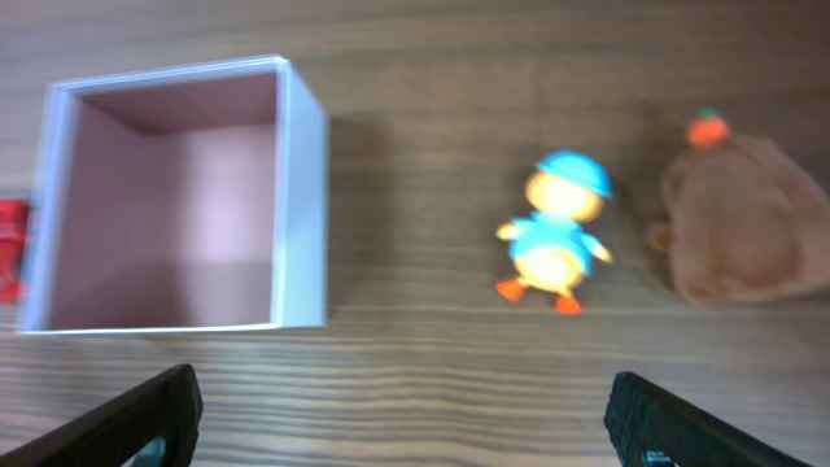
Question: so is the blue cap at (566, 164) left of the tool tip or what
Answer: Nope

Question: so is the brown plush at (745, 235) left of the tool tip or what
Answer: Nope

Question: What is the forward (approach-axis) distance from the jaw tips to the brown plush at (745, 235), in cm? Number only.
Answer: 15.6

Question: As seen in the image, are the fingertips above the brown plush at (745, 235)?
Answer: Nope

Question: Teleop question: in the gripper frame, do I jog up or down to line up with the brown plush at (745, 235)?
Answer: down

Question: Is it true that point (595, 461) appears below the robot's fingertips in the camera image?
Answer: Yep

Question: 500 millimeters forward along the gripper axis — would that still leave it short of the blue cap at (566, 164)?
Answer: Nope

